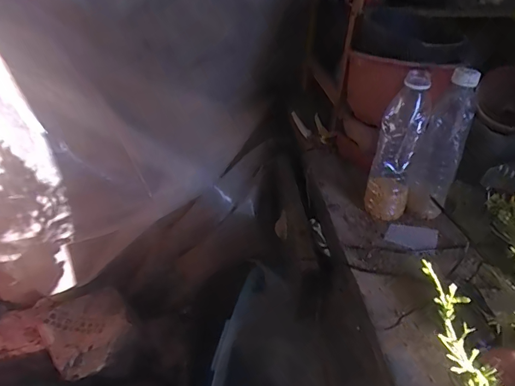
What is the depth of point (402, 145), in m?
0.534
